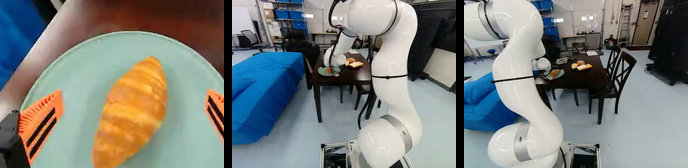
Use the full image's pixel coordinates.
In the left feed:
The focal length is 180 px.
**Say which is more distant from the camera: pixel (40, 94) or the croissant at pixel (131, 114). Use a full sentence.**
Between pixel (40, 94) and the croissant at pixel (131, 114), the more distant from the lens is pixel (40, 94).

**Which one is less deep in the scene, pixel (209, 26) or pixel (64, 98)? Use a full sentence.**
Comparing pixel (209, 26) and pixel (64, 98), the smaller distance from the camera belongs to pixel (64, 98).

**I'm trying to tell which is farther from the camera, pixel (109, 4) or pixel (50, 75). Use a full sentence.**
Of pixel (109, 4) and pixel (50, 75), the one with the larger depth is pixel (109, 4).

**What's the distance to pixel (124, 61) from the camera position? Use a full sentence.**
The depth of pixel (124, 61) is 261 millimeters.

